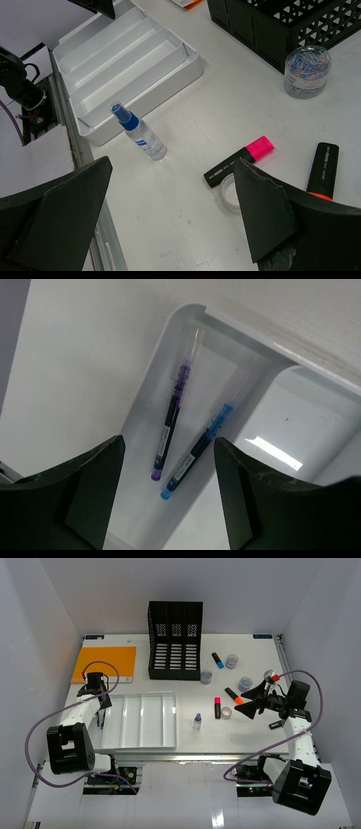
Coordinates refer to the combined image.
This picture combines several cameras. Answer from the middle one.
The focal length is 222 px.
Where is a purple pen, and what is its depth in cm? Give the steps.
Location: (169, 423)
Edge pixels: (163, 466), (195, 326)
Apparent span = sqrt((195 - 163)^2 + (466 - 326)^2) = 144 px
Actual span ≈ 12.8 cm
Depth = focal length * actual span / apparent span = 222 * 12.8 / 144 = 19.7 cm
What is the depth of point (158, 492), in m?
0.23
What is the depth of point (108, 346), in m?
0.20
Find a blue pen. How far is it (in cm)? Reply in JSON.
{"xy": [197, 451], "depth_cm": 19.4}
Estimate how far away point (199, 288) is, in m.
0.17
